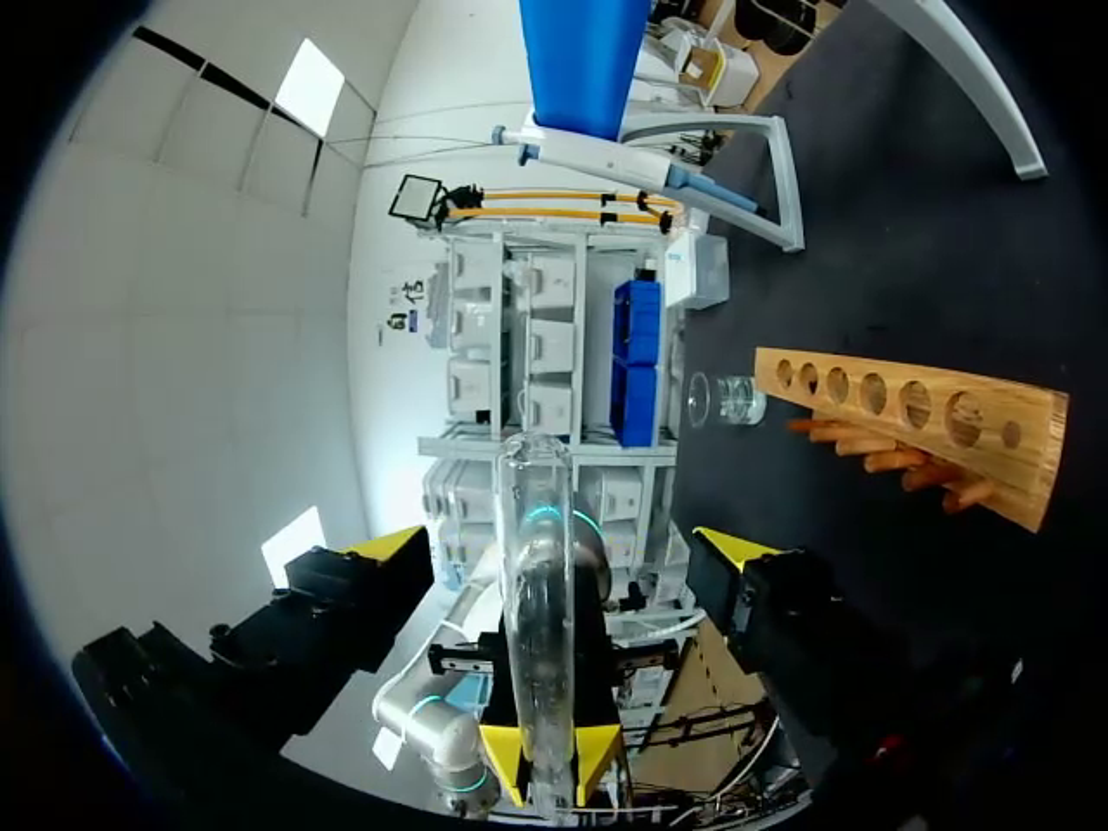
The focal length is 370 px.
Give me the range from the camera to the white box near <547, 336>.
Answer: Roughly 68.2 in.
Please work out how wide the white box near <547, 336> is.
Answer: 8.6 in, roughly.
